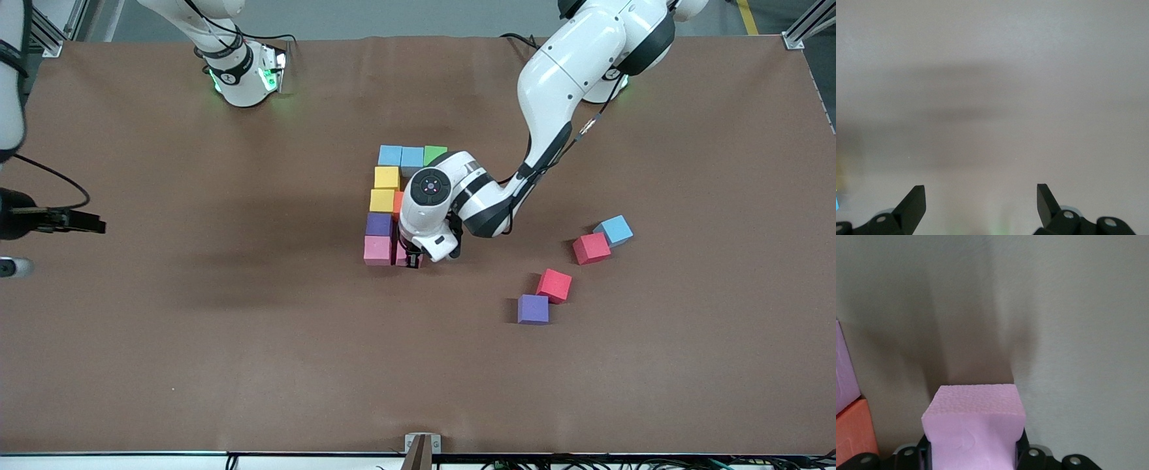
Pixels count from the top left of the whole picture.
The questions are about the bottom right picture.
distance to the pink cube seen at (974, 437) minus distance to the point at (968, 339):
-48 millimeters.
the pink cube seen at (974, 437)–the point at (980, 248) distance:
124 millimeters.
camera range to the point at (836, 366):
163 millimeters.
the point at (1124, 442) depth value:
201 millimeters.
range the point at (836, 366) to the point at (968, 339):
98 millimeters.
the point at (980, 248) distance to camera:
158 millimeters.
